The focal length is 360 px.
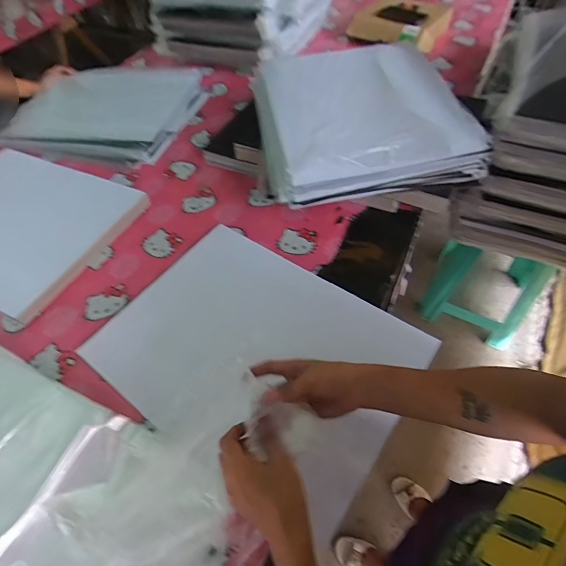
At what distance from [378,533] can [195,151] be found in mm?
1353

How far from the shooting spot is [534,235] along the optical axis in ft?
3.511

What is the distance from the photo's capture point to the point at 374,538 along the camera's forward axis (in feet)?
3.942

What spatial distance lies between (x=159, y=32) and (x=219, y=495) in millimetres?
1520

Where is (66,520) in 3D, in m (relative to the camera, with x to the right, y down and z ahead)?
(-0.297, 0.326, 0.490)

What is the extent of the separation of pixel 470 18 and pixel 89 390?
1.946 meters

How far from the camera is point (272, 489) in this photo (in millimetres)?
377

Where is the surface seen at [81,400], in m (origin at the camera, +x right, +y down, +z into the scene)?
(-0.326, 0.190, 0.578)

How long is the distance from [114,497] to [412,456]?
1.110 m

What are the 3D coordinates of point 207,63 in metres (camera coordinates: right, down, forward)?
(-0.285, -0.825, 1.342)

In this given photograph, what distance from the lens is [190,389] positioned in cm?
60.0

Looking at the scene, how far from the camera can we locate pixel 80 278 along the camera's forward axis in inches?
30.56

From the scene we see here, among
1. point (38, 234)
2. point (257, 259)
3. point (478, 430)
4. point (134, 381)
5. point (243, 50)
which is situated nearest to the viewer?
point (478, 430)

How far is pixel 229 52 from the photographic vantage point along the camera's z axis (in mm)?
1268

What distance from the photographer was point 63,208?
34.10 inches

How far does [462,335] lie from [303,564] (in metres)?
1.502

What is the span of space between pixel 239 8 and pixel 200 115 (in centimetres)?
33.3

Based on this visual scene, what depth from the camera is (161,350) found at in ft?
2.076

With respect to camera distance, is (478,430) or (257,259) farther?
(257,259)

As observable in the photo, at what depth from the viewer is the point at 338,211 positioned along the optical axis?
823 mm

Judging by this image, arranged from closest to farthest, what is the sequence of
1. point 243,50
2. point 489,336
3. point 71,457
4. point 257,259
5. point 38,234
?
point 71,457 < point 257,259 < point 38,234 < point 243,50 < point 489,336

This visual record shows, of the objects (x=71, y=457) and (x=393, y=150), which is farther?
(x=393, y=150)
